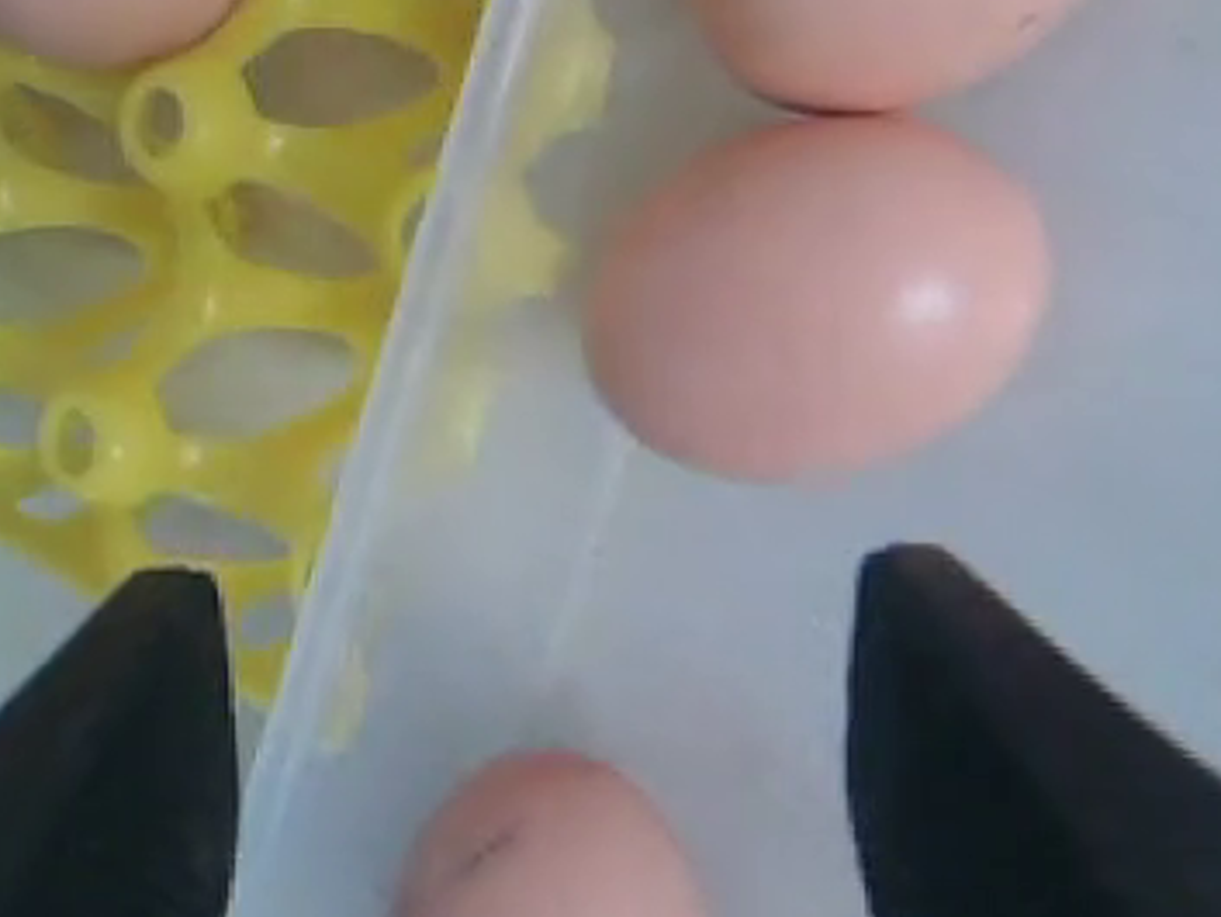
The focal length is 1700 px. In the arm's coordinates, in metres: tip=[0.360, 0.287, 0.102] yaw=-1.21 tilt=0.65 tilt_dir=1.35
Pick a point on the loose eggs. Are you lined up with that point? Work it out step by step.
Loose eggs: at (814, 295)
Going straight down, the gripper lands at: (1004, 464)
Error right in the image ~ -0.010 m
Error up in the image ~ 0.023 m
Image right, in the arm's axes = (cos(yaw), sin(yaw)) = (cos(-1.21), sin(-1.21)) = (0.353, -0.936)
Image up, in the arm's axes = (-sin(yaw), cos(yaw)) = (0.936, 0.353)
Move = error right * image right + error up * image up = -0.010 * (0.353, -0.936) + 0.023 * (0.936, 0.353) = (0.018, 0.017) m
New position = tip + move = (0.360, 0.287) + (0.018, 0.017) = (0.378, 0.304) m
Length of the move = sqrt(0.018**2 + 0.017**2) = 0.025 m
Lined up (within 0.02 m)? 0.025 >= 0.02, so no
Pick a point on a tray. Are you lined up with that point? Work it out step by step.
Tray: at (70, 313)
Going straight down, the gripper lands at: (1004, 464)
Error right in the image ~ -0.146 m
Error up in the image ~ 0.011 m
Image right, in the arm's axes = (cos(yaw), sin(yaw)) = (cos(-1.21), sin(-1.21)) = (0.353, -0.936)
Image up, in the arm's axes = (-sin(yaw), cos(yaw)) = (0.936, 0.353)
Move = error right * image right + error up * image up = -0.146 * (0.353, -0.936) + 0.011 * (0.936, 0.353) = (-0.041, 0.141) m
New position = tip + move = (0.360, 0.287) + (-0.041, 0.141) = (0.319, 0.428) m
Length of the move = sqrt((-0.041)**2 + 0.141**2) = 0.147 m
Lined up (within 0.02 m)? 0.147 >= 0.02, so no
